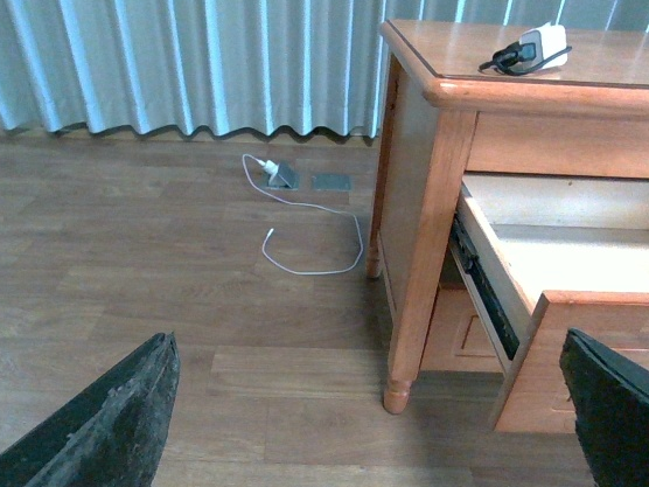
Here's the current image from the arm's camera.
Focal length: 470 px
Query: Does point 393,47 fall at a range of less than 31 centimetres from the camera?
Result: No.
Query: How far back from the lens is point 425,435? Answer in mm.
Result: 685 millimetres.
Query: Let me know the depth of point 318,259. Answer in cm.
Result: The depth is 108.1 centimetres.
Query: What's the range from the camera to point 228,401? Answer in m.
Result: 0.729 metres, roughly.
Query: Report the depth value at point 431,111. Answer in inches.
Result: About 18.9 inches from the camera.
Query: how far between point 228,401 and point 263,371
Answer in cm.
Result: Somewhere around 8.1 centimetres.
